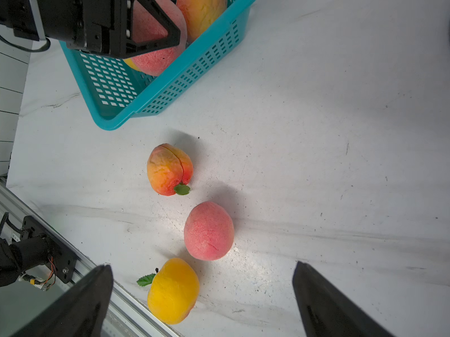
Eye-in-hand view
Q: Say how far the tool tip is from the teal basket at 122,94.
A. 0.30 metres
B. 0.64 metres
C. 0.44 metres
A: A. 0.30 metres
